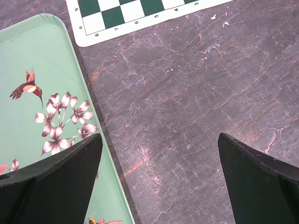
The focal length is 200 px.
Question: Find the distance between the mint-green tray at (x=8, y=70) and the camera. (Unit: cm)
Answer: 38.0

Question: Work out how far the spot at (x=160, y=22) is from the camera's viewpoint. (Unit: cm)
Answer: 35.6

Question: Give me the direct distance from the mint-green tray at (x=8, y=70) to the spot at (x=277, y=112). (Unit: cm)
Answer: 47.1

